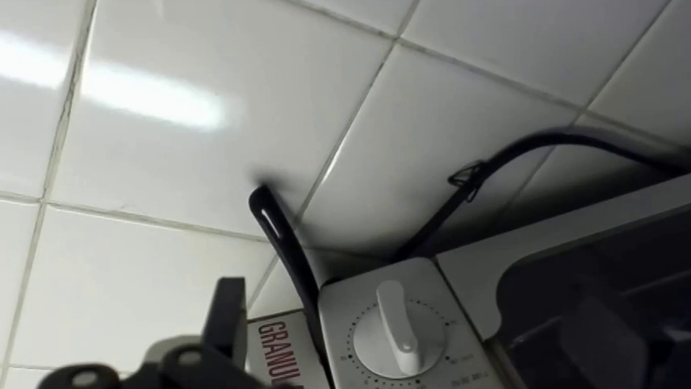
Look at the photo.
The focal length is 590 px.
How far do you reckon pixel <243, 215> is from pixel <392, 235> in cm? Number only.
8.3
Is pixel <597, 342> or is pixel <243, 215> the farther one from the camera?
pixel <243, 215>
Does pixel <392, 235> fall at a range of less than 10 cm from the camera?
no
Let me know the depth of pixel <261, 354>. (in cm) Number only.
30.5
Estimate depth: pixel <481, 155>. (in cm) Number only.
29.6
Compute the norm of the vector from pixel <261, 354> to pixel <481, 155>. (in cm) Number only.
15.0
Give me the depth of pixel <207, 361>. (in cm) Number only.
11.1
